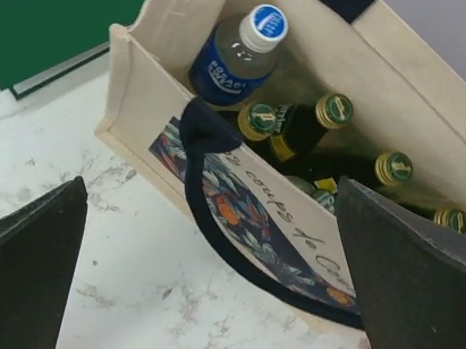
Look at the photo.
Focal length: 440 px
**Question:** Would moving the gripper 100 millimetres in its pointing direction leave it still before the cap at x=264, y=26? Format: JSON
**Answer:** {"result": true}

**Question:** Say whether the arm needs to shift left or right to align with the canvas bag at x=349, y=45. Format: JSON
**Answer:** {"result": "right"}

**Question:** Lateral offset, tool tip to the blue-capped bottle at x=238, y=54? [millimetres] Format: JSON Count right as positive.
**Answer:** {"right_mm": 21}

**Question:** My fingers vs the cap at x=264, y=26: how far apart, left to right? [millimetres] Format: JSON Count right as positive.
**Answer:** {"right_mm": 39}

